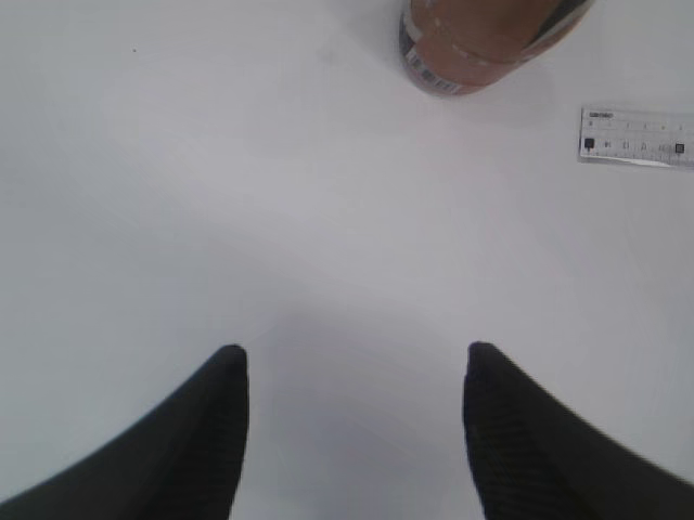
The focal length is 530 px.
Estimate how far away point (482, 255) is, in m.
0.279
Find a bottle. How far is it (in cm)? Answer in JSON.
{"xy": [461, 46], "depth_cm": 20.8}
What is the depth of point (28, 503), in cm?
6.4
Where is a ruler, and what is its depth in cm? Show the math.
Pixel: (622, 135)
Opposite edges: (635, 163), (640, 112)
Span in the image = sqrt((640 - 635)^2 + (163 - 112)^2) = 51 px
Actual span: about 2.8 cm
Distance from the camera = focal length * actual span / span in the image = 530 * 2.8 / 51 = 29.1 cm
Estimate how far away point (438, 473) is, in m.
0.280
